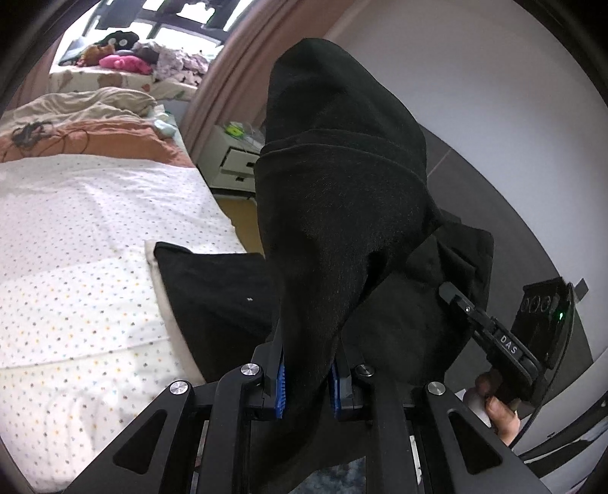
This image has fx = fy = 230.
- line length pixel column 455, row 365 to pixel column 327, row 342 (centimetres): 132.7
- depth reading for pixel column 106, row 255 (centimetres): 38.1
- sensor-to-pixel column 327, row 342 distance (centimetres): 8.9
